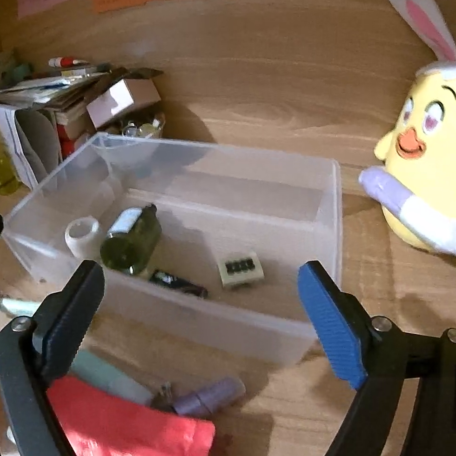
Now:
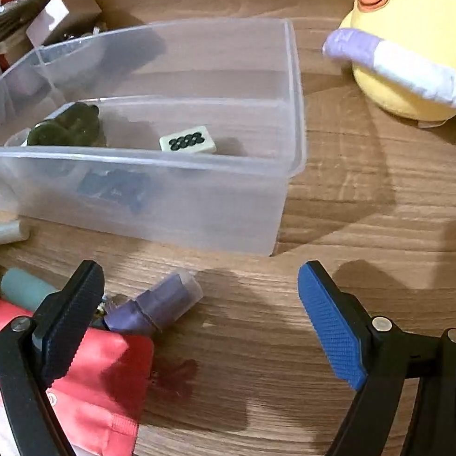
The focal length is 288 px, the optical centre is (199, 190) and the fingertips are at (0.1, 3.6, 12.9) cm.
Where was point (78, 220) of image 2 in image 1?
[140, 316]
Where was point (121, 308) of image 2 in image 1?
[185, 397]
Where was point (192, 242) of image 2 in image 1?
[238, 351]
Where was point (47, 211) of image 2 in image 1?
[110, 301]
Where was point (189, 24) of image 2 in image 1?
[247, 152]
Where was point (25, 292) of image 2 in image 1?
[95, 373]
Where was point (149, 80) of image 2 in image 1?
[204, 181]
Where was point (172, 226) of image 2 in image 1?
[223, 339]
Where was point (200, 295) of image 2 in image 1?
[244, 391]
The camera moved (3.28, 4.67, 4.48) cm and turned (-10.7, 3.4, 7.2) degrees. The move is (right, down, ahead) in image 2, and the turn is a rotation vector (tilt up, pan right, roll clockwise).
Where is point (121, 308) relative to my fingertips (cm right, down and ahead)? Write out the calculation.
Match in image 1: (185, 397)
Lens distortion: too large to triangulate
Depth ≈ 12.1 cm
Right of the camera ≈ -3.6 cm
Down from the camera ≈ 5.4 cm
Offset = (right, down, depth) - fingertips = (-3.6, 5.4, 12.1) - (0.1, 3.6, 12.9) = (-3.7, 1.8, -0.8) cm
If I closed now, would that point be between the fingertips? maybe
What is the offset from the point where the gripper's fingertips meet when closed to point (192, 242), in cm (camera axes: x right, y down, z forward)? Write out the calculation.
Match in image 1: (238, 351)
Lens distortion: too large to triangulate
Depth ≈ 15.6 cm
Right of the camera = (x - centre x) × depth / focal length = (192 - 199) × 15.6 / 288 = -0.4 cm
Down from the camera = (y - centre y) × depth / focal length = (242 - 190) × 15.6 / 288 = 2.8 cm
Offset = (right, down, depth) - fingertips = (-0.4, 2.8, 15.6) - (0.1, 3.6, 12.9) = (-0.5, -0.8, 2.7) cm
If I closed now, would that point be between the fingertips? no
